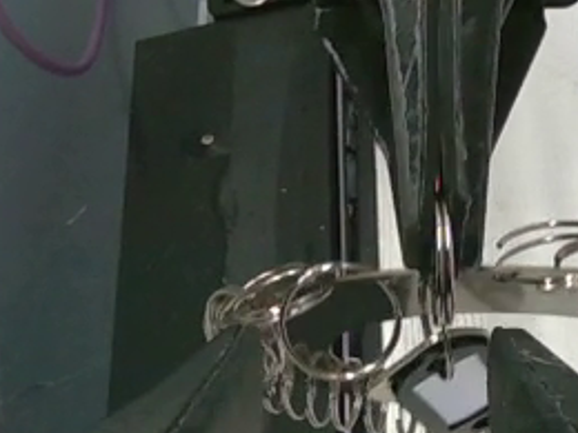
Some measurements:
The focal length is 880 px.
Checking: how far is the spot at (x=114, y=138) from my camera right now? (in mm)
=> 568 millimetres.
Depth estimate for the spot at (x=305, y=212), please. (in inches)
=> 19.4 inches.
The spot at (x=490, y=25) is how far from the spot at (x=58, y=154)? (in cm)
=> 47.9 centimetres.
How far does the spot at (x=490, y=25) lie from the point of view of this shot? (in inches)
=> 5.4 inches.
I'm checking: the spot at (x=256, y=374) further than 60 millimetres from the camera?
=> Yes.
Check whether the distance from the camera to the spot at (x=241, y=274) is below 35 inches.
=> Yes.
